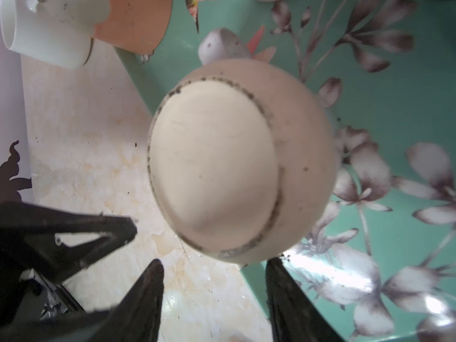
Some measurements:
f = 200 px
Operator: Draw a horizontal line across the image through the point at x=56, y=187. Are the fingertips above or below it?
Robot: Below.
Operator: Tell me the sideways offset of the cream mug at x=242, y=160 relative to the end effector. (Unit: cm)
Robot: Right 1.1 centimetres.
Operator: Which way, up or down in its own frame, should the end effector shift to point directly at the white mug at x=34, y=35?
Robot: Up.
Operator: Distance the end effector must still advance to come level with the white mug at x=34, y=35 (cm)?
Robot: 24.0 centimetres.
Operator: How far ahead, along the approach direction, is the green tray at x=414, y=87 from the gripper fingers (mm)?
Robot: 51 millimetres.
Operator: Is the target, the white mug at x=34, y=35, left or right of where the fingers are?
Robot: Left.
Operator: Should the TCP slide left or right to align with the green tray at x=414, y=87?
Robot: Right.
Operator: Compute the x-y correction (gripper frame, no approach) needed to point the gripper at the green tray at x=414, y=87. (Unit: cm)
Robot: Right 11.3 centimetres, up 6.8 centimetres.
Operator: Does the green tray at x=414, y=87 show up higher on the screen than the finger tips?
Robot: Yes.
